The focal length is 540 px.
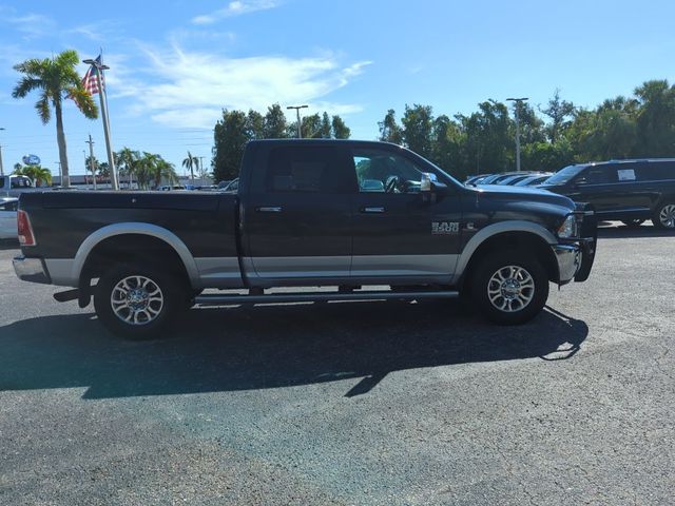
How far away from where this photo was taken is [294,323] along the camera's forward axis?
6.26 m

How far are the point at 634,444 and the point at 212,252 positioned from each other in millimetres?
3973

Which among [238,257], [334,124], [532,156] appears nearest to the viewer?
[238,257]

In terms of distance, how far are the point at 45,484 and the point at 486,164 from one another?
165 feet

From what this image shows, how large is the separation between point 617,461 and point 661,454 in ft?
0.98

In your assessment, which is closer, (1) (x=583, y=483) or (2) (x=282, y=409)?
(1) (x=583, y=483)

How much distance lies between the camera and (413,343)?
545 centimetres

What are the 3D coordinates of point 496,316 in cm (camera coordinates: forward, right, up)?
(585, 171, -69)

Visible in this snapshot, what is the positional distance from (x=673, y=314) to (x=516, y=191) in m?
2.32

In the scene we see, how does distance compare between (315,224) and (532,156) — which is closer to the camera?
(315,224)

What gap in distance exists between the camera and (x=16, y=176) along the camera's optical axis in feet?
87.9

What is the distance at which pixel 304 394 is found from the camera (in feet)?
13.9

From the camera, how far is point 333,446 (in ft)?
11.3

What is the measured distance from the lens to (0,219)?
15320 millimetres

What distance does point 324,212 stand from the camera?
5.59 meters

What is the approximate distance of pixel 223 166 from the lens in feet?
176

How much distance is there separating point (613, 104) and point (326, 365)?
153ft

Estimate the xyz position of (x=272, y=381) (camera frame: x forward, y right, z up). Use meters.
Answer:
(4.52, -0.54, -1.07)

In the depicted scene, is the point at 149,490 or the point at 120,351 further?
the point at 120,351

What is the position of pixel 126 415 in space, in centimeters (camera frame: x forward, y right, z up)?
(392, -153, -118)

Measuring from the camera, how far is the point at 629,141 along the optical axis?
36.0 meters

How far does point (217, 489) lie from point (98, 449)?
3.23 ft

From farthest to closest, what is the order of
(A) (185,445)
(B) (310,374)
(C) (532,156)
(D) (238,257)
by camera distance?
(C) (532,156)
(D) (238,257)
(B) (310,374)
(A) (185,445)
